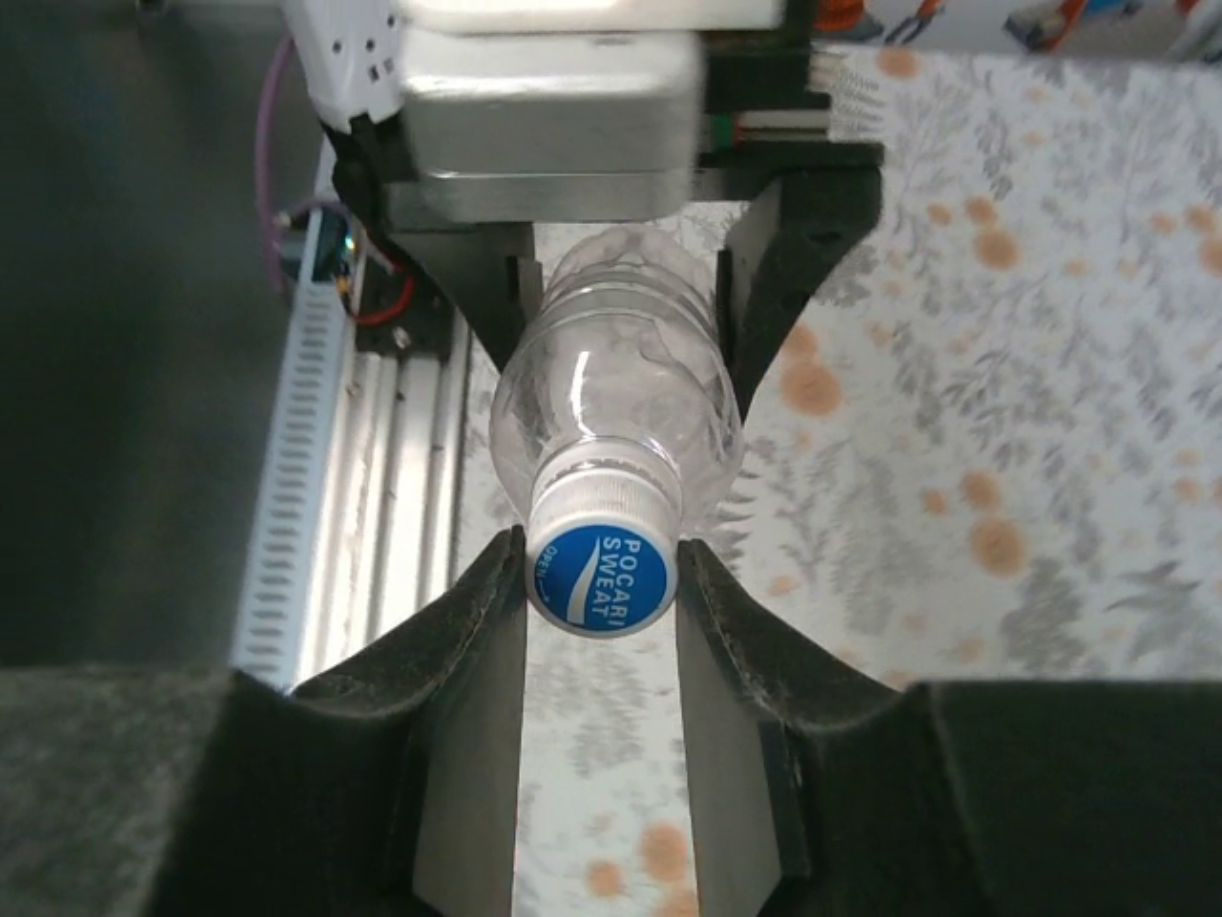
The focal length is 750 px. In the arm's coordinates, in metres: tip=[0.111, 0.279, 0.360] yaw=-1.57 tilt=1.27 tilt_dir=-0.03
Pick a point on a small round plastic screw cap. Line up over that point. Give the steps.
Small round plastic screw cap: at (606, 570)
Where the gripper would land: (605, 552)
Gap right in the picture: about -0.001 m
Gap up in the picture: about -0.007 m
Picture right, in the arm's axes = (cos(yaw), sin(yaw)) = (cos(-1.57), sin(-1.57)) = (0.001, -1.000)
Picture up, in the arm's axes = (-sin(yaw), cos(yaw)) = (1.000, 0.001)
Move = gap right * picture right + gap up * picture up = -0.001 * (0.001, -1.000) + (-0.007) * (1.000, 0.001) = (-0.007, 0.001) m
New position = tip + move = (0.111, 0.279) + (-0.007, 0.001) = (0.104, 0.280) m
Length of the move = sqrt((-0.007)^2 + 0.001^2) = 0.007 m
Lined up before the move (within 0.02 m)? 0.007 < 0.02, so yes
